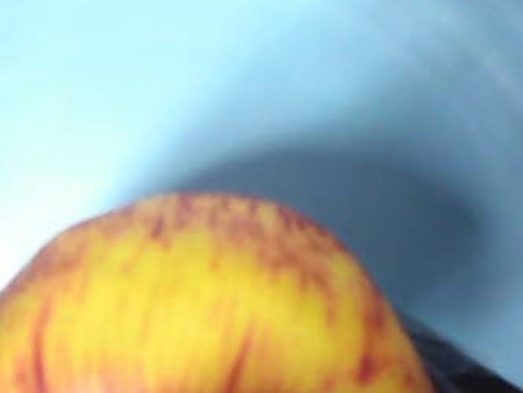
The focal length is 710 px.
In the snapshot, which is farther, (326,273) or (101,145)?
(101,145)

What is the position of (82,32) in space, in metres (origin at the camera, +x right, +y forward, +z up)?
(-0.037, 0.143, 0.034)

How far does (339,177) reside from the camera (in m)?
0.138

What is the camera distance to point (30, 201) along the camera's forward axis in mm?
146

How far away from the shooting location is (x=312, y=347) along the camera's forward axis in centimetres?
7.6

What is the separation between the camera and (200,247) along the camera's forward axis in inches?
3.16

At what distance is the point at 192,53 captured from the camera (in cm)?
14.1

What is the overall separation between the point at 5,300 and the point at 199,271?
0.024 metres

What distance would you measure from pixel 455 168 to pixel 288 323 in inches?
2.85

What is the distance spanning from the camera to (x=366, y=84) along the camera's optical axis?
137mm

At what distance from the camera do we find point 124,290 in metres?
0.076

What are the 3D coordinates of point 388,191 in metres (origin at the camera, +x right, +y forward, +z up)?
(0.024, 0.139, 0.001)

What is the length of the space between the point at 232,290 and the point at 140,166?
0.072 metres

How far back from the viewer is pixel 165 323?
74 mm

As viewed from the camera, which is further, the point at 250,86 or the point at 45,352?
the point at 250,86

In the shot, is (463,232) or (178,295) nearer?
(178,295)

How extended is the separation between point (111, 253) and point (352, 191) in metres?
0.068
